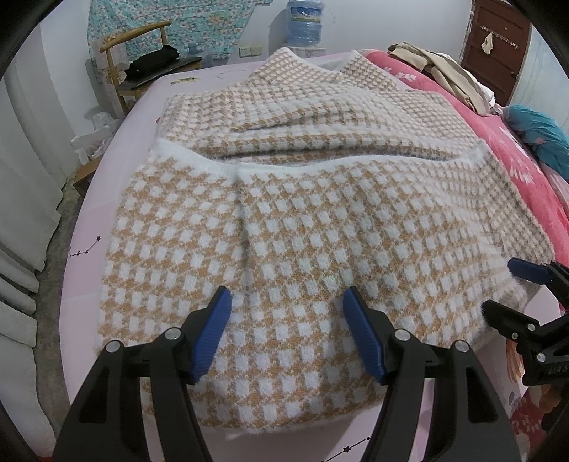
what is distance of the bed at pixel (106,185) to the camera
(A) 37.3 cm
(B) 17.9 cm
(B) 17.9 cm
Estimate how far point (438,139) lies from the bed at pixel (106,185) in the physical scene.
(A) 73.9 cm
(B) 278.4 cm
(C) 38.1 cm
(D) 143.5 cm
(C) 38.1 cm
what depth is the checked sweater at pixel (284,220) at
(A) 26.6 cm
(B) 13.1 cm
(B) 13.1 cm
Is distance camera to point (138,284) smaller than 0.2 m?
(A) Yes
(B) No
(A) Yes
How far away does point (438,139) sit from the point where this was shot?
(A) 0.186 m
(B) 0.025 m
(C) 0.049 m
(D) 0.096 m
(A) 0.186 m
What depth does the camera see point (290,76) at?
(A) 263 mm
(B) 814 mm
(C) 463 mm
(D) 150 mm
(A) 263 mm
